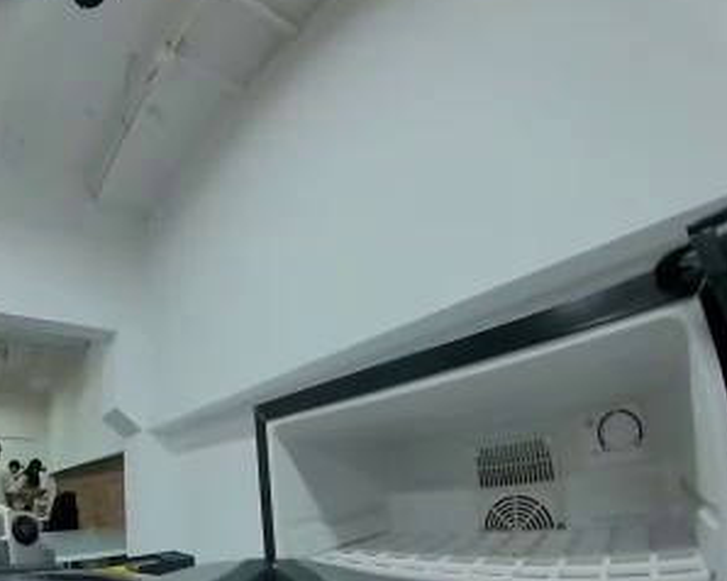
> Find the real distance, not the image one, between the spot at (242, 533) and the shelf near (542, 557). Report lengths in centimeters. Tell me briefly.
roughly 136.4 cm
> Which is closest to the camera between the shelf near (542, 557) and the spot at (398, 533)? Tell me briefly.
Closer: the shelf near (542, 557)
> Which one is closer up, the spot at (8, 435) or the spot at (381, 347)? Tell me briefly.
The spot at (381, 347) sits closer.
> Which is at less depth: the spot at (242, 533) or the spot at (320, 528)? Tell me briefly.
The spot at (320, 528), I think.
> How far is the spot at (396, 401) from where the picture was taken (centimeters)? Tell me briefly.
I'd estimate 30.6 cm.
